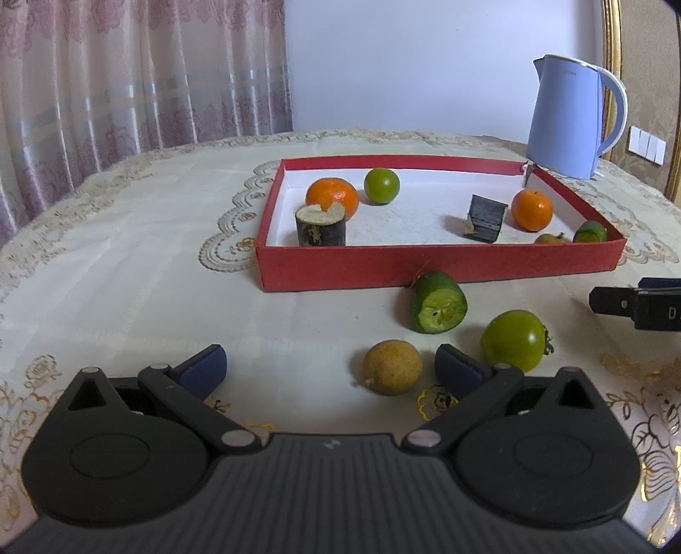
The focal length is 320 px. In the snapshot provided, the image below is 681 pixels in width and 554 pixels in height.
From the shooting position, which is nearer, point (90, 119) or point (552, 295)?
point (552, 295)

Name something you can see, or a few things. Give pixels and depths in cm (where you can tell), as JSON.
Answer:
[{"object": "dried calyx", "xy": [548, 343]}, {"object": "cream embroidered tabletop", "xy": [128, 264], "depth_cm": 22.9}, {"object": "round tan-brown fruit", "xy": [393, 367], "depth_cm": 12.6}]

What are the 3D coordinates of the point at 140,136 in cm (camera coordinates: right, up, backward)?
(-53.0, 36.9, -69.8)

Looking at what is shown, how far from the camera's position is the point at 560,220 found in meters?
0.278

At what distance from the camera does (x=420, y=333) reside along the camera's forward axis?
16.6 centimetres

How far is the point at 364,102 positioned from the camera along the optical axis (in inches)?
42.67

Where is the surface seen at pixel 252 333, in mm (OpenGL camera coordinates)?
(-45, -35, -169)

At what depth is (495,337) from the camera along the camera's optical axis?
13.4cm

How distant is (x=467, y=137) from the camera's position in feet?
1.973

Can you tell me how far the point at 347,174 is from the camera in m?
0.331

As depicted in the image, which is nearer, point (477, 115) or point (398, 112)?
point (477, 115)

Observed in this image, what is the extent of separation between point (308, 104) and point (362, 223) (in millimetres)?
1119

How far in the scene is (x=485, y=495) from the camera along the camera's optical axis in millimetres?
40

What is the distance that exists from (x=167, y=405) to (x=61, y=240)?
1.159 ft

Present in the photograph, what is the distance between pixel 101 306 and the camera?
0.610ft

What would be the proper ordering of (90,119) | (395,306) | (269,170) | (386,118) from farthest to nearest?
(386,118) > (90,119) > (269,170) > (395,306)

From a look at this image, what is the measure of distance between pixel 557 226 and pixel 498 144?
1.288 ft

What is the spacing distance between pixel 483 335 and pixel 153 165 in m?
0.559
